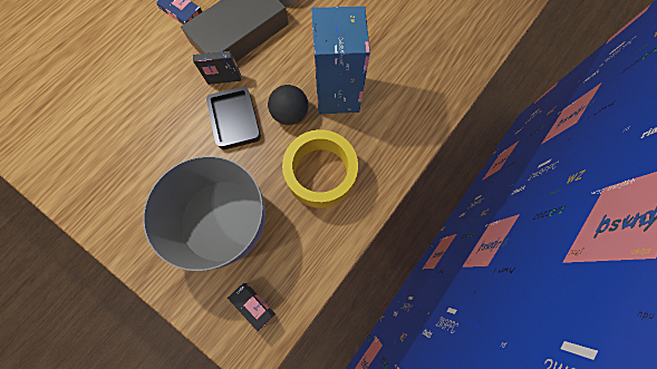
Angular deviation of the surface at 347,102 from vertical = 0°
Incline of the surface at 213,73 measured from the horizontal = 90°
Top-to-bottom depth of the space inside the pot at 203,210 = 0.082 metres
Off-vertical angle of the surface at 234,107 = 90°
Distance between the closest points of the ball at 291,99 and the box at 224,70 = 0.065 metres
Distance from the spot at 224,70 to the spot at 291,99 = 0.118 metres
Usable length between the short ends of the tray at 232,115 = 0.074 metres
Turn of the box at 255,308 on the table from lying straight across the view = 45°
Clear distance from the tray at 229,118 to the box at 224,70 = 0.019 metres
